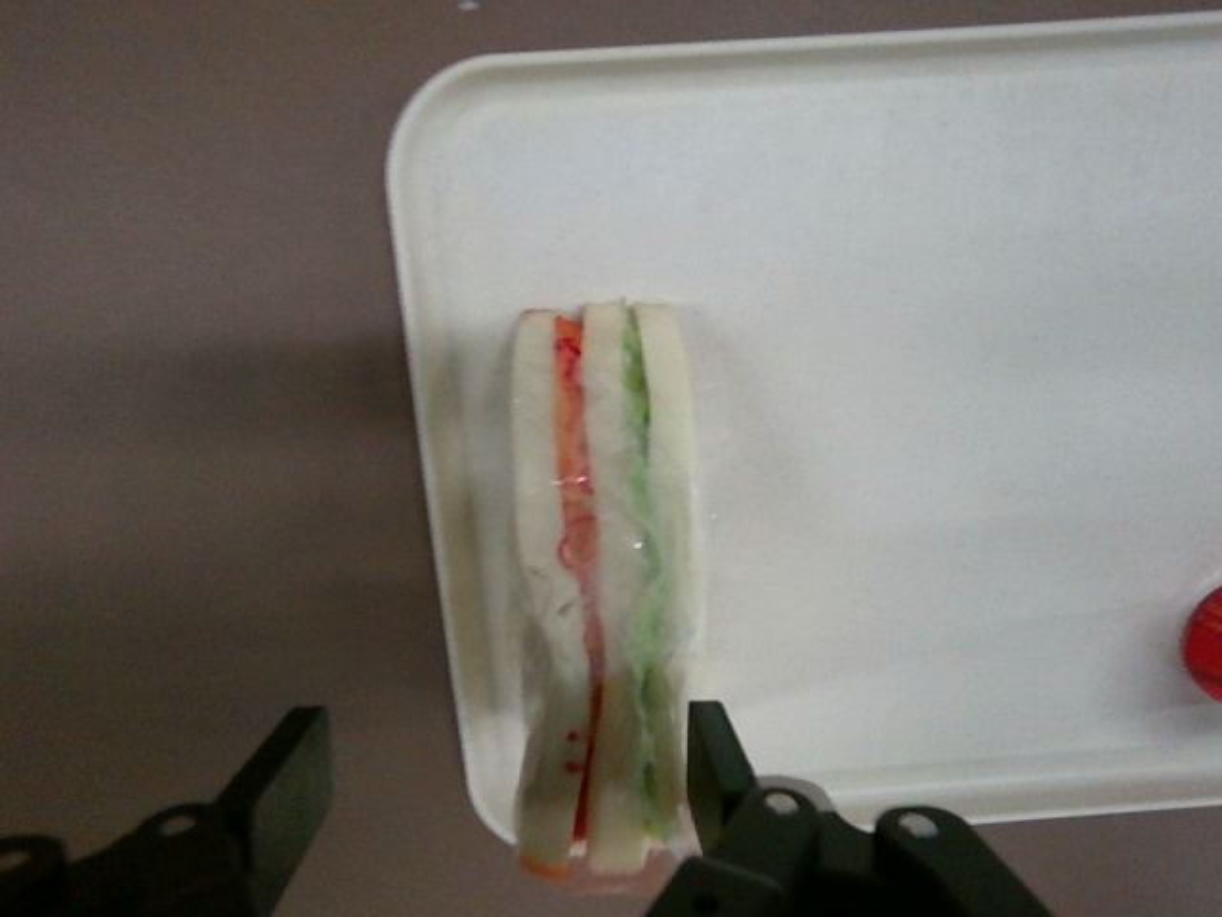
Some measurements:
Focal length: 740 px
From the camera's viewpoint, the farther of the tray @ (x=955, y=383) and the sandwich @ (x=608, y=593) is the tray.
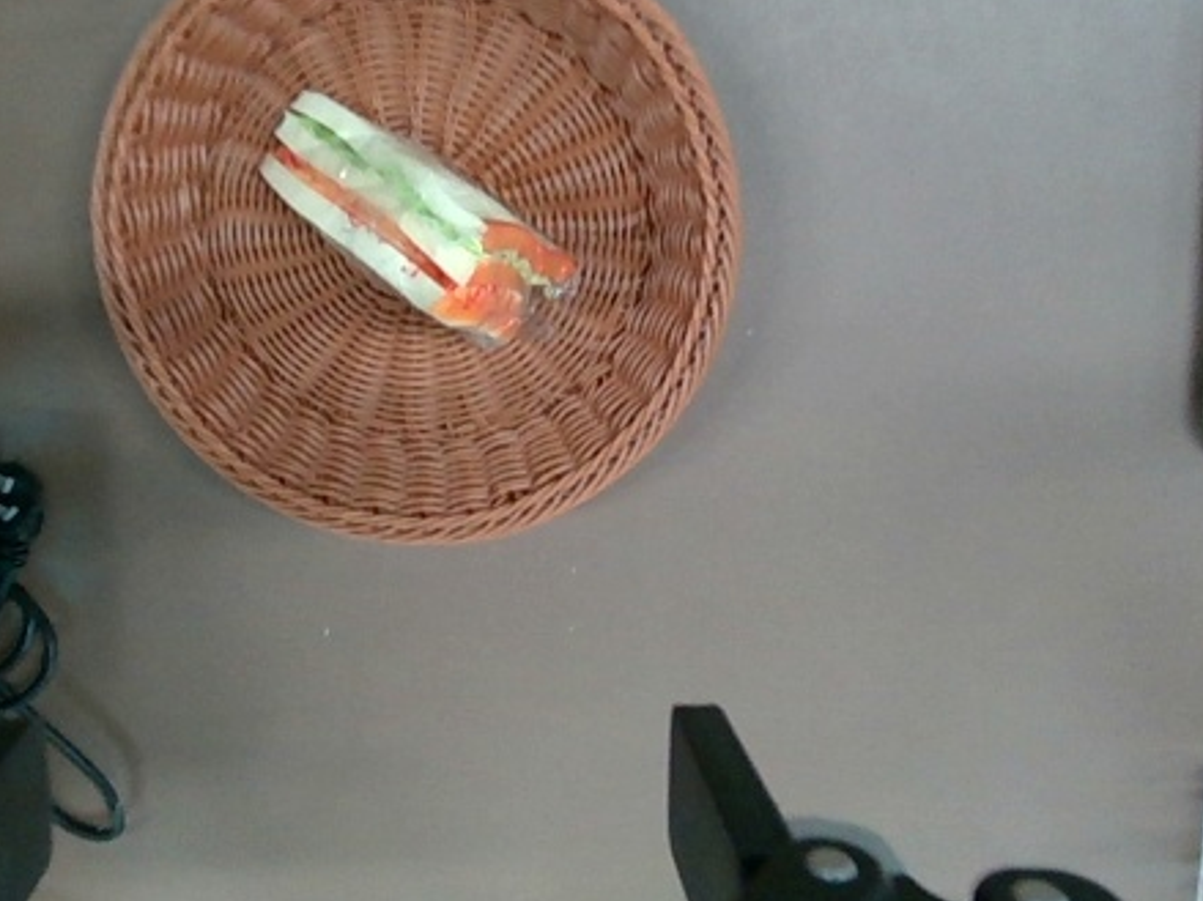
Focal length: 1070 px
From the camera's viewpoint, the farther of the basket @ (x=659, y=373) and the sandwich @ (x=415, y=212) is the basket.
